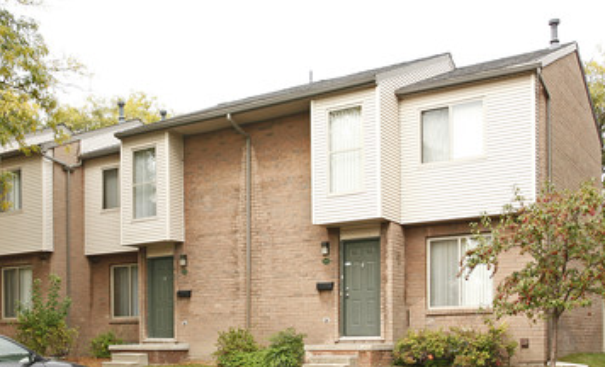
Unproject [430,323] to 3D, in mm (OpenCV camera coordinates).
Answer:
(2682, 2972, 16867)

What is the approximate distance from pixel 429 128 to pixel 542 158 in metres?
2.39

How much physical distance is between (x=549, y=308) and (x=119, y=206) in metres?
12.8

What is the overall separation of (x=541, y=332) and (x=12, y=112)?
11208 millimetres

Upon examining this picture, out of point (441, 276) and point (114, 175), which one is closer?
point (441, 276)

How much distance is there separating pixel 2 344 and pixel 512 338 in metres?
9.74

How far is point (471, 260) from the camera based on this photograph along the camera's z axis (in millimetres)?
13592

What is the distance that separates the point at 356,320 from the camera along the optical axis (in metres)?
17.2

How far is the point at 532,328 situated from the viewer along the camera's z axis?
15.9 meters

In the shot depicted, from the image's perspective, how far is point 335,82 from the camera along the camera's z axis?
19.2m

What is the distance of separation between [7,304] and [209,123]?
9.60 m

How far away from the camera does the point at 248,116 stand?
18.9 metres

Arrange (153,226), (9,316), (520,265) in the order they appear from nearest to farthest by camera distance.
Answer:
(520,265), (153,226), (9,316)

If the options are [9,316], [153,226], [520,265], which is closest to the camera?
[520,265]

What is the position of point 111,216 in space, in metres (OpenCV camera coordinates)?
(-5.56, 0.96, 22.19)

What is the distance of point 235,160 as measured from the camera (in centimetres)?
1942

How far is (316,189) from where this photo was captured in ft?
57.1

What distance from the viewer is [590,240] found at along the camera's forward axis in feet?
42.9

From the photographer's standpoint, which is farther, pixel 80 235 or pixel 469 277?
pixel 80 235

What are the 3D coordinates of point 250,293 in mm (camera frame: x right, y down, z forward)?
(-1252, 2632, 18628)

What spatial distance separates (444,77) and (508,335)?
5810mm

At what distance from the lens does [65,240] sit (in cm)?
2233
